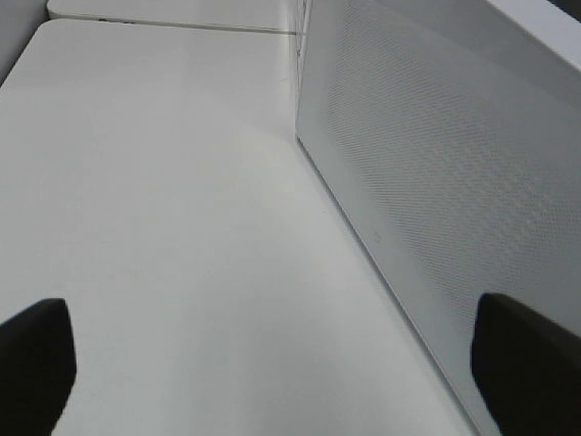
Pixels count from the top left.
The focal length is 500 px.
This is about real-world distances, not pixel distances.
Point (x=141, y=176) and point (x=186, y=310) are 0.160 m apart.
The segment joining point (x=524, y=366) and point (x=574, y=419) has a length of 0.015 m.
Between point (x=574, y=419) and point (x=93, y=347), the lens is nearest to point (x=574, y=419).
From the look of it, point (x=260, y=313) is 0.402 m from the camera.
